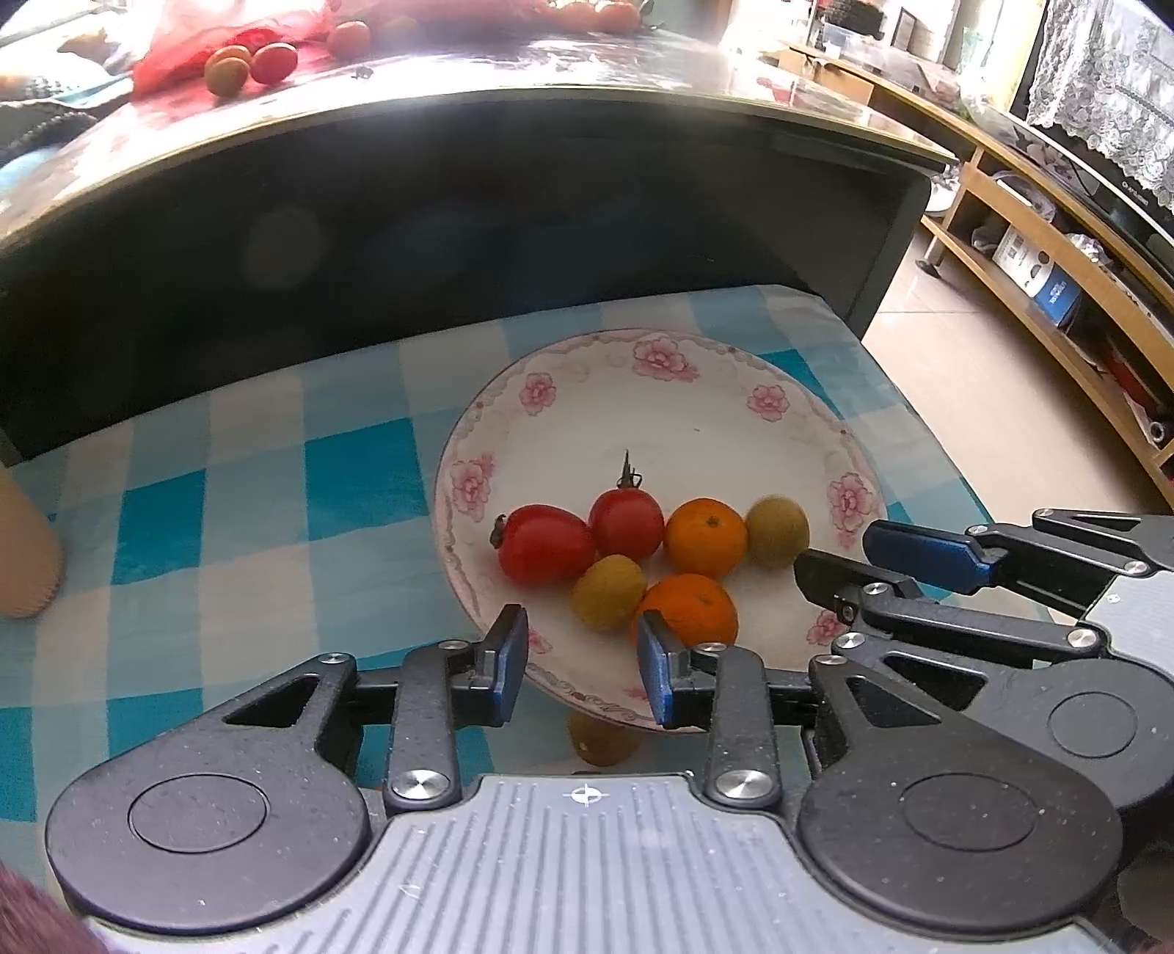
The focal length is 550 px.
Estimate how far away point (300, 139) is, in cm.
16.3
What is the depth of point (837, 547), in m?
0.218
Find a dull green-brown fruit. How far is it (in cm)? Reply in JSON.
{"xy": [776, 521], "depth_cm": 20.8}
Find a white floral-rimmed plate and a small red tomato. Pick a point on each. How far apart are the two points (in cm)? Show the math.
White floral-rimmed plate: at (706, 419), depth ≈ 26.1 cm
Small red tomato: at (544, 544), depth ≈ 19.2 cm
Difference across the image ≈ 9.2 cm
Depth difference = 26.1 - 19.2 = 6.9 cm
Total distance = sqrt(difference across the image^2 + depth difference^2) = sqrt(9.2^2 + 6.9^2) = 11.5 cm
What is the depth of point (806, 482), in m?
0.240
